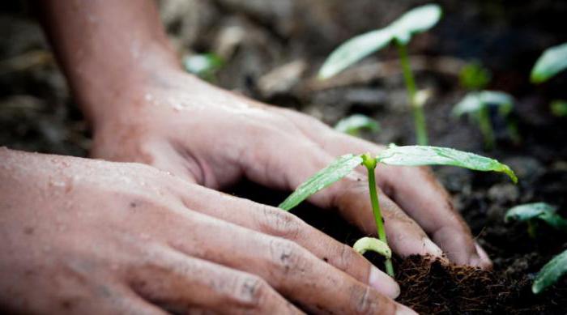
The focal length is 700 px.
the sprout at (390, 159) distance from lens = 0.250 meters.
